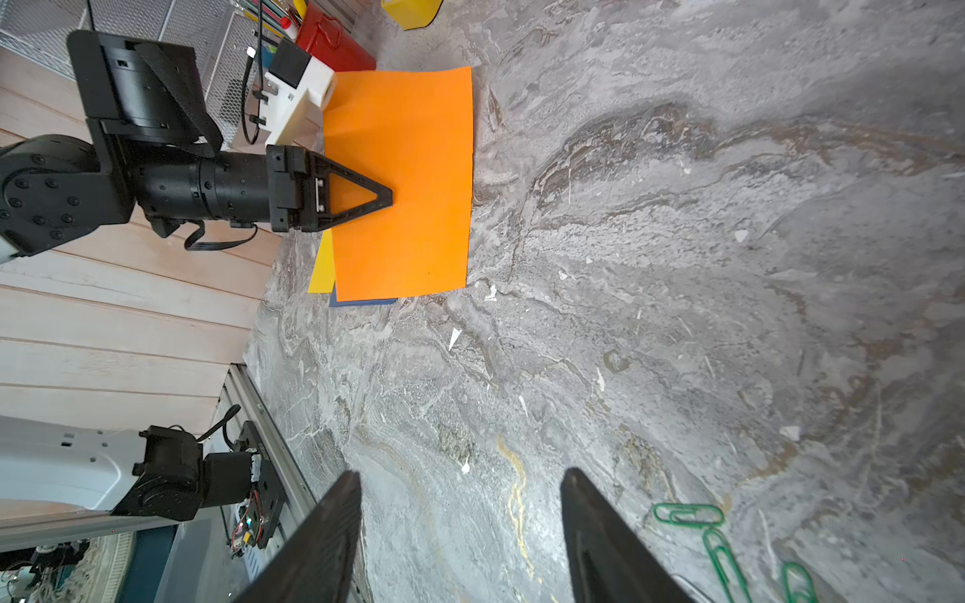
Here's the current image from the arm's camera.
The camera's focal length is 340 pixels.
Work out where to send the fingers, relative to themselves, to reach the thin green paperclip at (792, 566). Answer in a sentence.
The move is 13.0 cm right, 6.1 cm down and 1.4 cm forward.
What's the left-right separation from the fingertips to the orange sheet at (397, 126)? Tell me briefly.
6.8 cm left, more or less.
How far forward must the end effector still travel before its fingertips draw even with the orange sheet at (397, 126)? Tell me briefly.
30.5 cm.
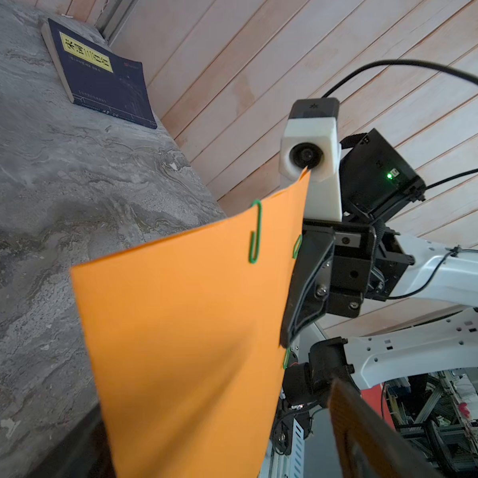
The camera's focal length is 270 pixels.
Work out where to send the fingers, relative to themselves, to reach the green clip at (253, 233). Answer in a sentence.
The move is 0.8 cm right, 4.8 cm up and 2.4 cm forward.
